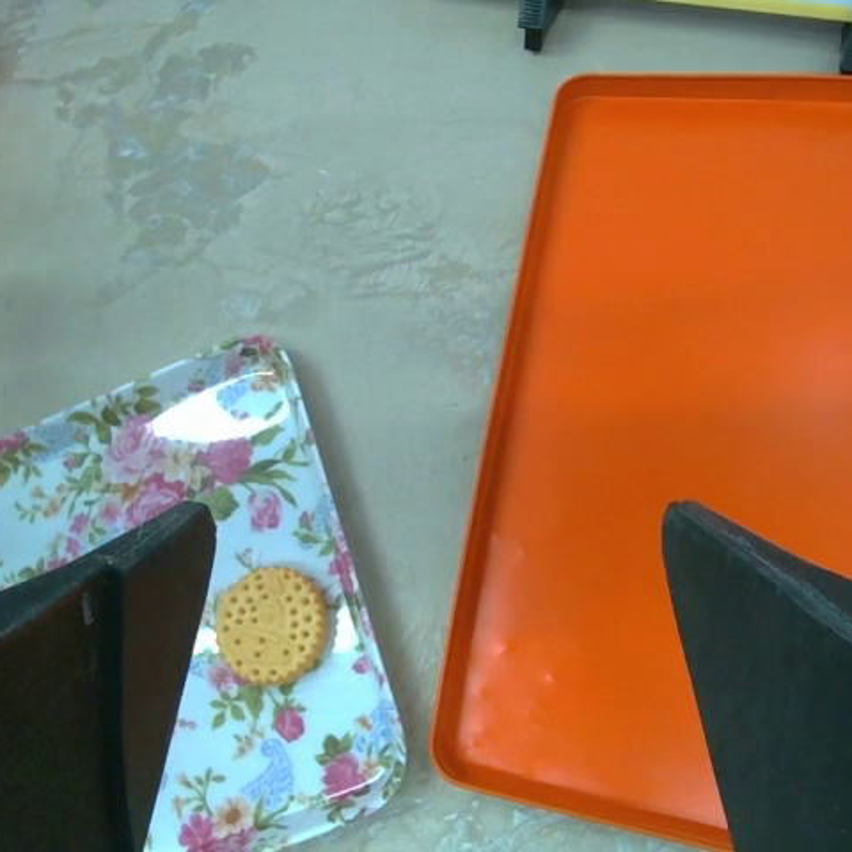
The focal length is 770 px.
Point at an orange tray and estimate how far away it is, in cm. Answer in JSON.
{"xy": [771, 355], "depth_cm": 31.9}
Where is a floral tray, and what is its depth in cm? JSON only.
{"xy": [286, 762], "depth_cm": 30.6}
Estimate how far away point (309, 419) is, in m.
0.354
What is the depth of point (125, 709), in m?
0.108
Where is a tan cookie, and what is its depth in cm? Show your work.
Location: (270, 613)
Endpoints: (271, 567), (271, 684)
Apparent size = 684 - 567 = 117 px
Physical size ≈ 4.7 cm
Depth = focal length × physical size / apparent size = 770 × 4.7 / 117 = 30.9 cm
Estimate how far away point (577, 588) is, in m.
0.307
